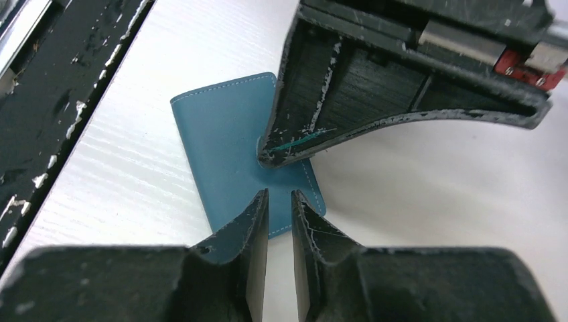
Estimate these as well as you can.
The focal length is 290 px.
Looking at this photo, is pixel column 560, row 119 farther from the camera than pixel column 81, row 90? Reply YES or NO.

YES

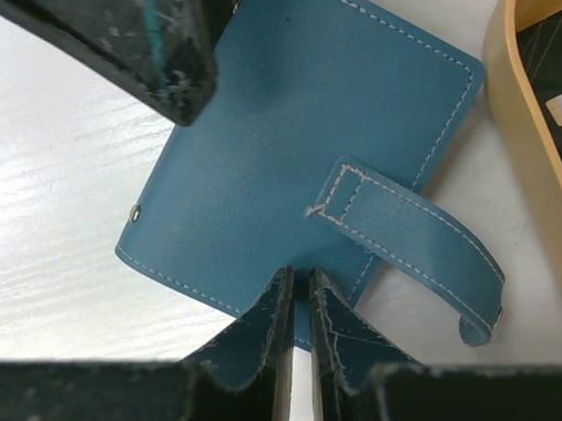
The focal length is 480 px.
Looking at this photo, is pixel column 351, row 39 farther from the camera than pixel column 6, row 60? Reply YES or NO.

NO

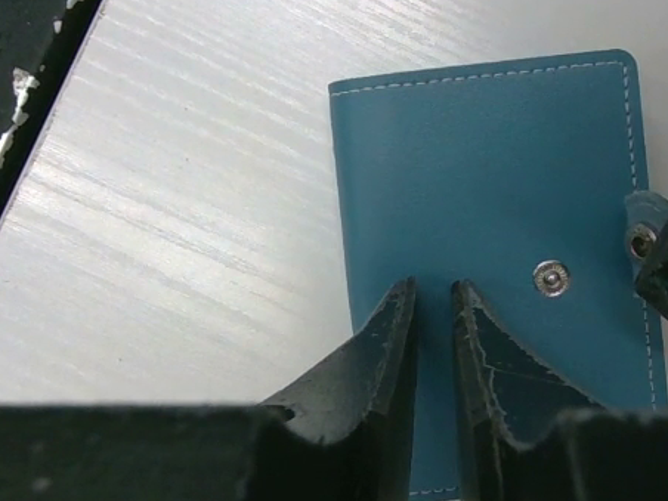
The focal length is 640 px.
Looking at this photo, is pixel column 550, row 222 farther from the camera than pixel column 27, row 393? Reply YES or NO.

NO

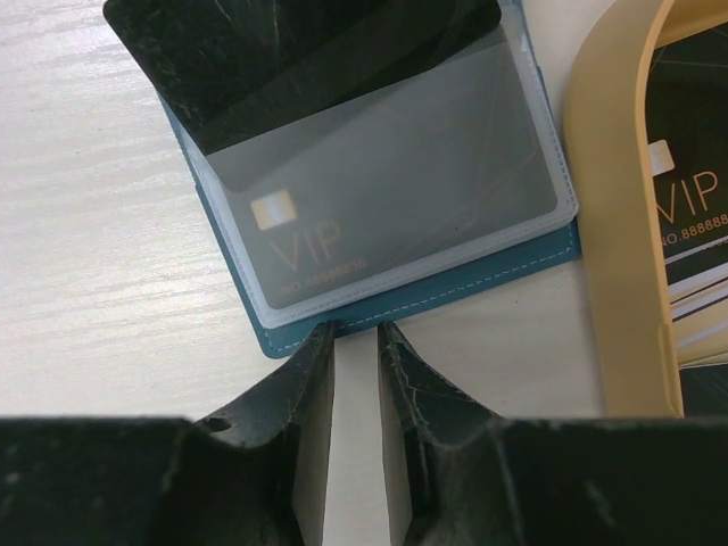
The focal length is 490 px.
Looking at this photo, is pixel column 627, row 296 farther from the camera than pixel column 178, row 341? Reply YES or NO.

NO

